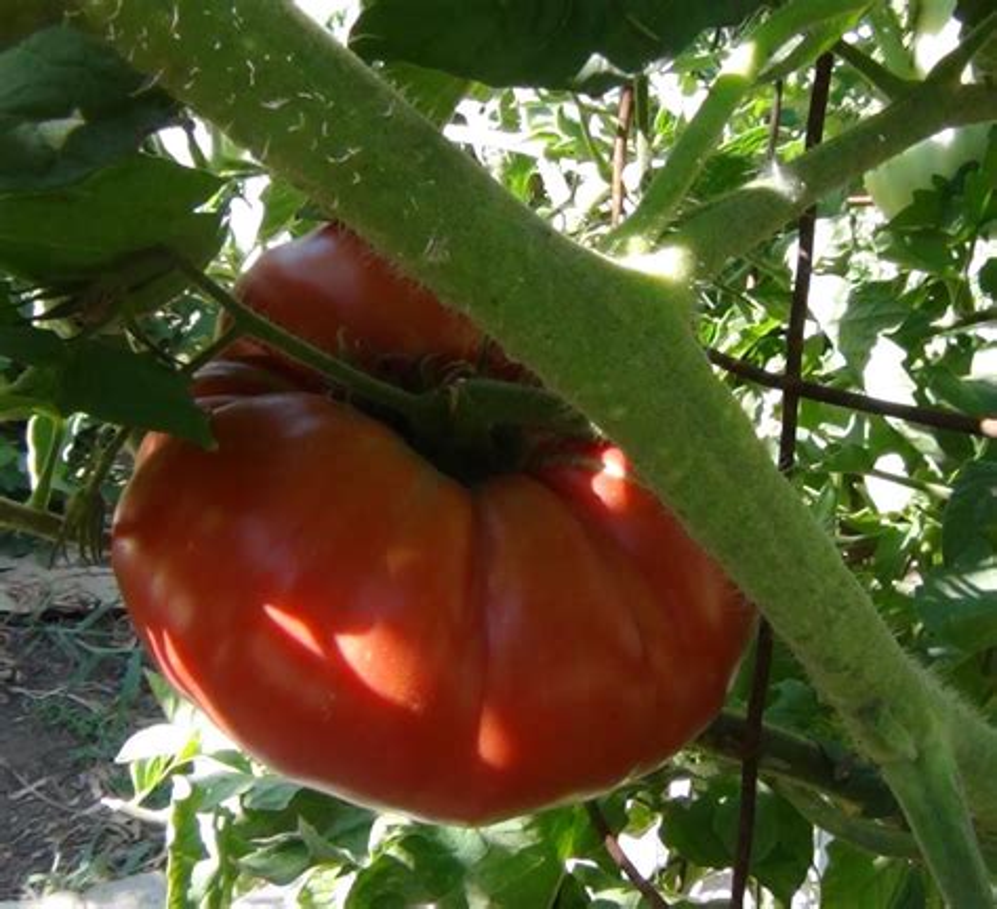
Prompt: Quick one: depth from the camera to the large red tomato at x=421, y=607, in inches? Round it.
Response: 18 inches

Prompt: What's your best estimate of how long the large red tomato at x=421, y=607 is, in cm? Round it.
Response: 12 centimetres

